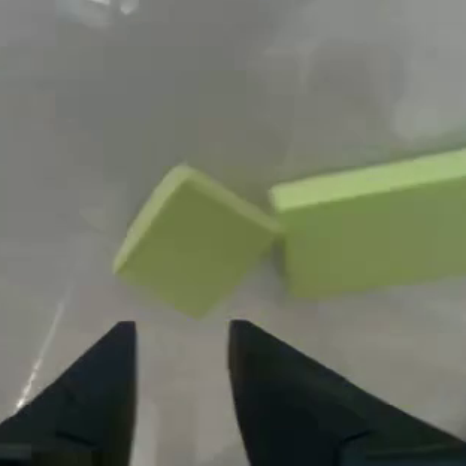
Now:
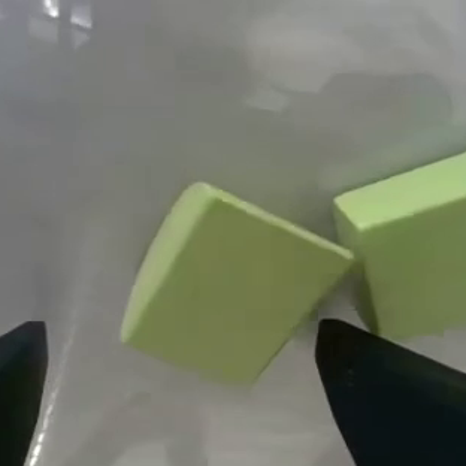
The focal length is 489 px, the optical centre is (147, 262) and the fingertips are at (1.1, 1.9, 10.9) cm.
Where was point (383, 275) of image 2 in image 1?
[297, 248]
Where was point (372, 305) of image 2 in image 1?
[287, 270]
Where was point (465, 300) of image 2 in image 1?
[359, 274]
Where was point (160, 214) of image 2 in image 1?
[154, 180]
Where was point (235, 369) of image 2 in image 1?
[192, 306]
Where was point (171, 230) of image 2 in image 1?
[155, 199]
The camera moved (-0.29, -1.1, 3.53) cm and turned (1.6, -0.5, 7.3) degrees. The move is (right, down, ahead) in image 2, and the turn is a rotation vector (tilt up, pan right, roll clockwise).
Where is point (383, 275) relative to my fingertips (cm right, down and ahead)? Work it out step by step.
Same point in image 1: (297, 248)
Lens distortion: small
With the camera's turn undone = (297, 248) rotated by (-1.6, 0.5, -7.3) degrees = (299, 242)
Parallax in x = 299 - 383 = -84 px
Pixels from centre = 299 - 147 = 152 px
Depth = (focal length * move right - pixels from centre * move ahead) / parallax = (489 * (-0.29) - 152 * 3.53) / (-84) = (-141.81 - 536.56) / (-84) = -678.37 / (-84) = 8.1 cm
Right of the camera = (x - centre x) * depth / focal length = (383 - 147) * 8.1 / 489 = 3.9 cm
Down from the camera = (y - centre y) * depth / focal length = (275 - 262) * 8.1 / 489 = 0.2 cm
Offset = (right, down, depth) - fingertips = (3.9, 0.2, 8.1) - (1.1, 1.9, 10.9) = (2.8, -1.7, -2.8) cm
If I closed now, would that point be between the fingertips? no
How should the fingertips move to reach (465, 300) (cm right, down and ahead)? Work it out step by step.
Same point in image 1: (359, 274)
Lens distortion: small
With the camera's turn undone = (359, 274) rotated by (-1.6, 0.5, -7.3) degrees = (365, 260)
Parallax in x = 365 - 465 = -100 px
Pixels from centre = 365 - 147 = 218 px
Depth = (focal length * move right - pixels from centre * move ahead) / parallax = (489 * (-0.29) - 218 * 3.53) / (-100) = (-141.81 - 769.54) / (-100) = -911.35 / (-100) = 9.1 cm
Right of the camera = (x - centre x) * depth / focal length = (465 - 147) * 9.1 / 489 = 5.9 cm
Down from the camera = (y - centre y) * depth / focal length = (300 - 262) * 9.1 / 489 = 0.7 cm
Offset = (right, down, depth) - fingertips = (5.9, 0.7, 9.1) - (1.1, 1.9, 10.9) = (4.8, -1.2, -1.8) cm
If I closed now, would that point be between the fingertips? maybe
